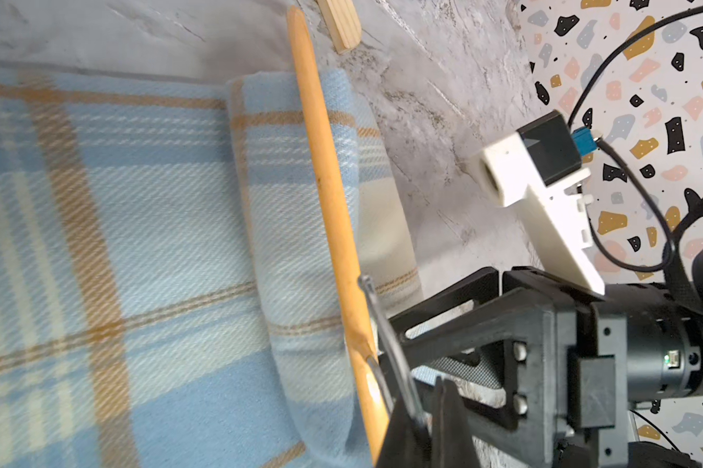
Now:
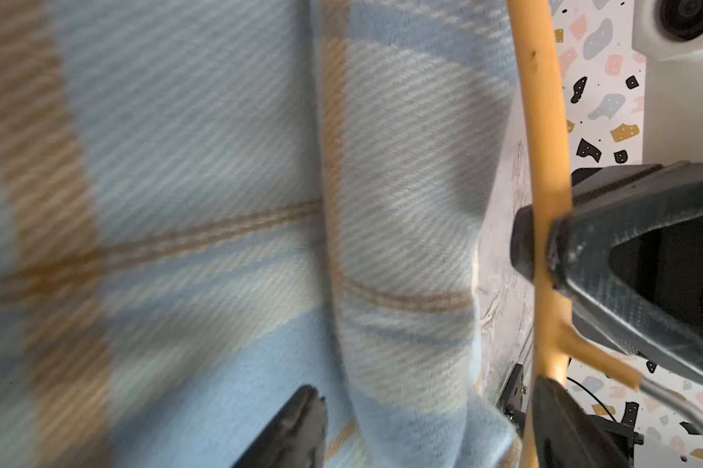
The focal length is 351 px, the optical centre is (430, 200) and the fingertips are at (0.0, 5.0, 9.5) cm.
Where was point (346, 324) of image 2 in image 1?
[275, 354]
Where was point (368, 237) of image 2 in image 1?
[270, 293]
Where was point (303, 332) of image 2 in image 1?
[255, 365]
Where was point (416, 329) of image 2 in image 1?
[308, 346]
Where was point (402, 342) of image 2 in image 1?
[302, 356]
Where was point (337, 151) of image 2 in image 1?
[252, 247]
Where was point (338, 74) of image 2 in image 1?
[247, 205]
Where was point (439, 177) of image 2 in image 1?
[305, 249]
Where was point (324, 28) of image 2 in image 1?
[242, 182]
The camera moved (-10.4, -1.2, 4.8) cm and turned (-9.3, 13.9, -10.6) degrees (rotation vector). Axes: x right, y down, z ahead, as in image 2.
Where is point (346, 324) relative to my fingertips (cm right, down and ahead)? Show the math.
In image 1: (275, 354)
Lens distortion: small
With the camera's turn undone = (275, 354) rotated by (9.3, -13.9, 10.6) degrees = (146, 267)
Disparity in x = 146 − 346 = -200 px
Pixels from centre = 146 − 430 = -284 px
Depth = (focal length × move right − pixels from centre × move ahead) ÷ disparity = (351 × (-10.4) − (-284) × 4.8) ÷ (-200) = (-3650.4 − (-1363.2)) ÷ (-200) = -2287.2 ÷ (-200) = 11.4 cm
Right of the camera ≈ -2.7 cm
Down from the camera ≈ 3.8 cm
From the fingertips = (right, down, depth) − fingertips = (-2.7, 3.8, 11.4) − (0.0, 5.0, 9.5) = (-2.7, -1.2, 1.9) cm
Would closing now pinch that exact spot? no
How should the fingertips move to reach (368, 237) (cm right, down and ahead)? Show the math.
In image 1: (270, 293)
Lens distortion: small
With the camera's turn undone = (270, 293) rotated by (9.3, -13.9, 10.6) degrees = (146, 201)
Disparity in x = 146 − 368 = -222 px
Pixels from centre = 146 − 430 = -284 px
Depth = (focal length × move right − pixels from centre × move ahead) ÷ disparity = (351 × (-10.4) − (-284) × 4.8) ÷ (-222) = (-3650.4 − (-1363.2)) ÷ (-222) = -2287.2 ÷ (-222) = 10.3 cm
Right of the camera = (x − centre x) × depth ÷ focal length = (368 − 430) × 10.3 ÷ 351 = -1.8 cm
Down from the camera = (y − centre y) × depth ÷ focal length = (237 − 200) × 10.3 ÷ 351 = 1.1 cm
From the fingertips = (right, down, depth) − fingertips = (-1.8, 1.1, 10.3) − (0.0, 5.0, 9.5) = (-1.8, -3.9, 0.8) cm
Would closing now pinch that exact spot? no
